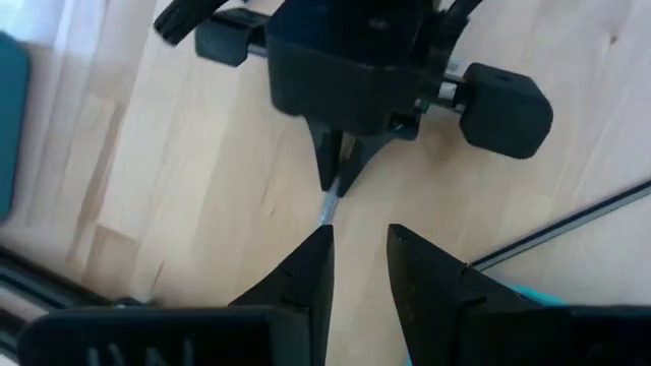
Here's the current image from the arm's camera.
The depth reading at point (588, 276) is 20 cm.
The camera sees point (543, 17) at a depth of 21 cm.
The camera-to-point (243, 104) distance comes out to 25 cm.
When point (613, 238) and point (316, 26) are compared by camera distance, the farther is point (613, 238).
